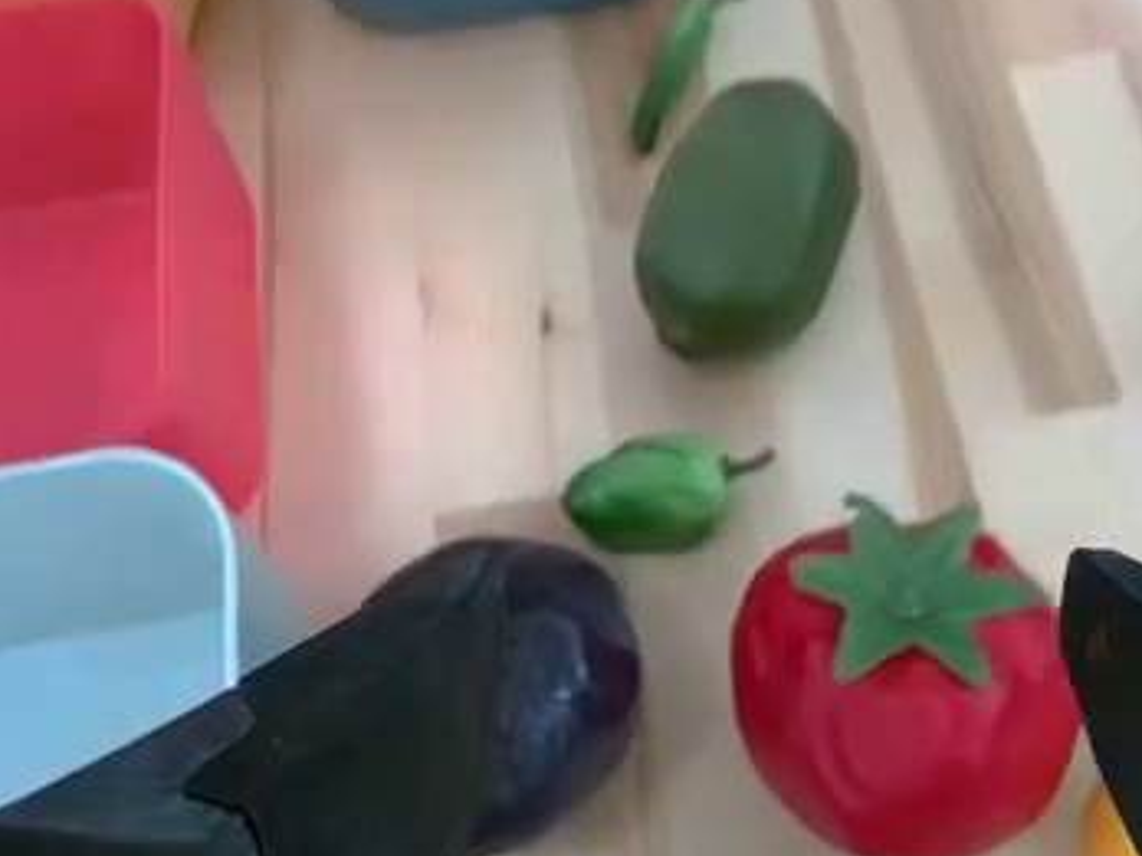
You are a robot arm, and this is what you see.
### From the camera, how far is the green chili?
A: 12.2 in
B: 21.7 in
A

### Give your best guess for how wide the red tomato is.
A: 2.5 in
B: 1.4 in
C: 4.2 in
A

### how long is the green fruit actually, not in the image
A: 2.9 in
B: 0.6 in
C: 1.7 in
D: 1.0 in
A

### Does the small green pepper surpass 3 in in width?
A: No
B: Yes
A

### Determine whether the red tomato or the small green pepper is closer to the camera.
A: the small green pepper
B: the red tomato
B

### Any idea how wide the green fruit is?
A: 8.2 in
B: 1.8 in
C: 3.9 in
B

### How long is the small green pepper, as best you can tell?
A: 1.5 in
B: 3.1 in
C: 6.2 in
A

